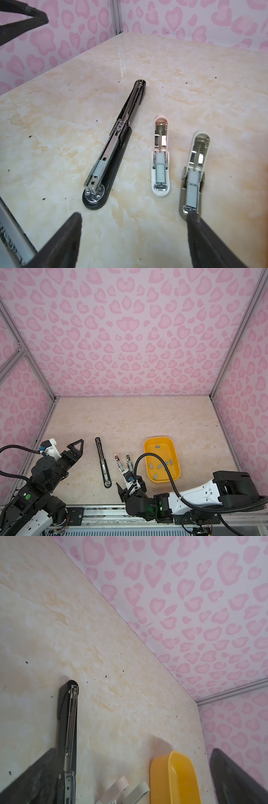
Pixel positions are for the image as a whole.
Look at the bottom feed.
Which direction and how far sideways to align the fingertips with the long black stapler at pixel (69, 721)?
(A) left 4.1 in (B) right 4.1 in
(A) left 4.1 in
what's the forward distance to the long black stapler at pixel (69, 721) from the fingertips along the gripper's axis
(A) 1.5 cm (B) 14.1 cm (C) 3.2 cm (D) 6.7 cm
(B) 14.1 cm
